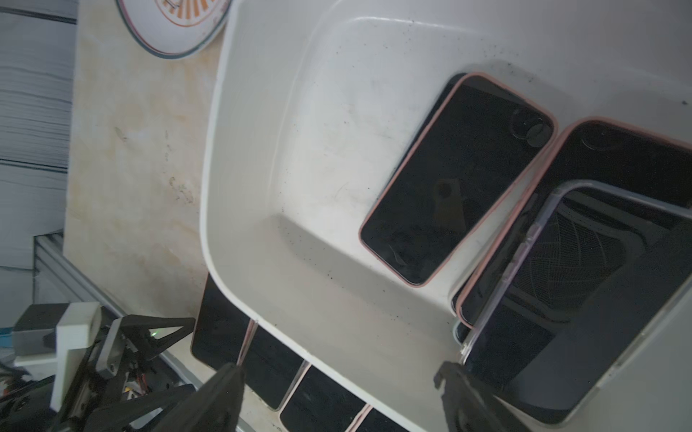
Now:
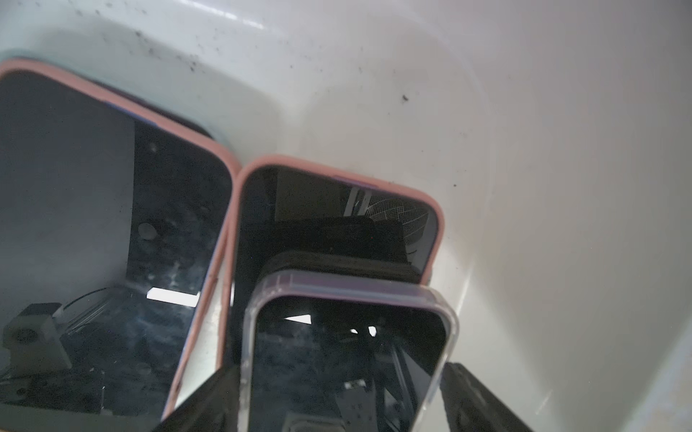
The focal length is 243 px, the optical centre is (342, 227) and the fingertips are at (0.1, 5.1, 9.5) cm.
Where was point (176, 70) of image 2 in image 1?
[522, 82]
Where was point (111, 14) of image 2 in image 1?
[500, 56]
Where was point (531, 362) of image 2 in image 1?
out of view
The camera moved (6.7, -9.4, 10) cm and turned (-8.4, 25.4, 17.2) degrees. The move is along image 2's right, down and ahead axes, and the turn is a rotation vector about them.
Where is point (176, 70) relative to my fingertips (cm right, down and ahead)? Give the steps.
In image 1: (522, 82)
Lens distortion: small
Corrected for the turn = (522, 82) rotated by (8.4, -25.4, -17.2) degrees = (352, 28)
Disparity in x = 352 − 176 = 176 px
Pixels from centre = 352 − 342 = 10 px
Depth = (focal length × move right − pixels from centre × move ahead) ÷ disparity = (243 × 6.7 − 10 × 10) ÷ 176 = (1628.1 − 100) ÷ 176 = 1528.1 ÷ 176 = 8.7 cm
Right of the camera ≈ -6.0 cm
Down from the camera ≈ -5.3 cm
Offset = (right, down, depth) − fingertips = (-6.0, -5.3, 8.7) − (0.1, 5.1, 9.5) = (-6.1, -10.4, -0.8) cm
Would closing now pinch that exact spot? no
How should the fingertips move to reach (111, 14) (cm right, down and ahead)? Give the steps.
In image 1: (500, 56)
Lens distortion: small
Corrected for the turn = (500, 56) rotated by (8.4, -25.4, -17.2) degrees = (327, -1)
Disparity in x = 327 − 111 = 216 px
Pixels from centre = 327 − 342 = -15 px
Depth = (focal length × move right − pixels from centre × move ahead) ÷ disparity = (243 × 6.7 − (-15) × 10) ÷ 216 = (1628.1 − (-150)) ÷ 216 = 1778.1 ÷ 216 = 8.2 cm
Right of the camera ≈ -7.8 cm
Down from the camera ≈ -6.8 cm
Offset = (right, down, depth) − fingertips = (-7.8, -6.8, 8.2) − (0.1, 5.1, 9.5) = (-7.9, -11.9, -1.3) cm
Would closing now pinch that exact spot? no
